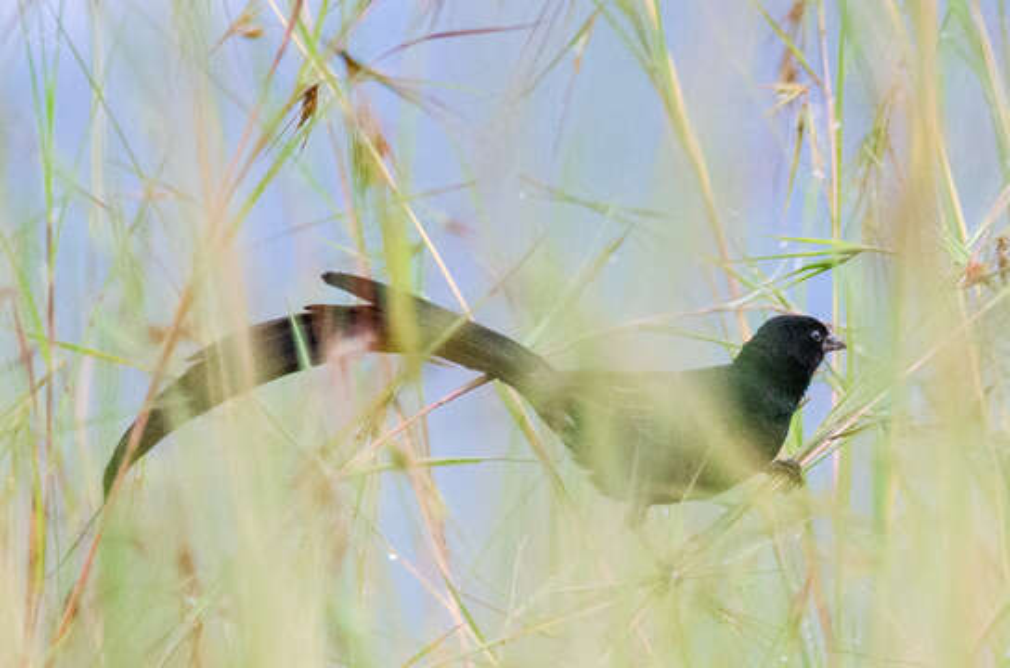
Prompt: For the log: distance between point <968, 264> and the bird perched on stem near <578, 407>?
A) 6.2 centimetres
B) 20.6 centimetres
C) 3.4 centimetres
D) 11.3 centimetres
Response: B

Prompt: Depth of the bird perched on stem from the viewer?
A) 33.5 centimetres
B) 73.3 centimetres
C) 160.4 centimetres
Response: B

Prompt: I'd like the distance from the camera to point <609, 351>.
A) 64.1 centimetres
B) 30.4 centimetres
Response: A

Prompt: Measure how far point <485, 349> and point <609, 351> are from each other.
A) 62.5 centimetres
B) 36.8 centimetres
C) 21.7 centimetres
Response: C

